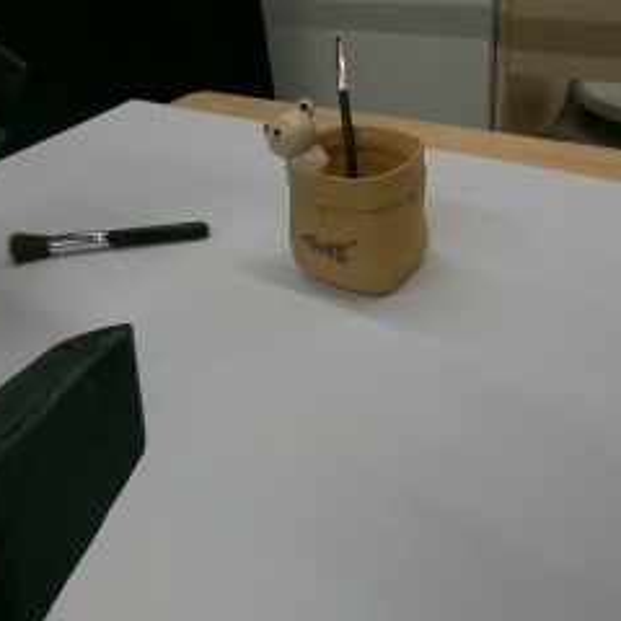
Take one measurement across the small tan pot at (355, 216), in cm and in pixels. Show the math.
Actual size ≈ 10.0 cm
Edge pixels: (355, 128), (361, 290)
Apparent size = √((361 − 355)² + (290 − 128)²) = 162 px
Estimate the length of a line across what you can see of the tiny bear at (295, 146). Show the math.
Actual size ≈ 2.9 cm
Edge pixels: (287, 111), (301, 166)
Apparent size = √((301 − 287)² + (166 − 111)²) = 57 px
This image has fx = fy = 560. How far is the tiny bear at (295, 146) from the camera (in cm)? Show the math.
Distance = focal length × actual size ÷ apparent size = 560 × 2.9 ÷ 57 = 28.5 cm
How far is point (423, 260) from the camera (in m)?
0.36
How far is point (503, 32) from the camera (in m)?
1.41
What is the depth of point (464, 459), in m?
0.24
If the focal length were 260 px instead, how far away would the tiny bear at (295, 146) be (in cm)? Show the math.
Distance = focal length × actual size ÷ apparent size = 260 × 2.9 ÷ 57 = 13.2 cm
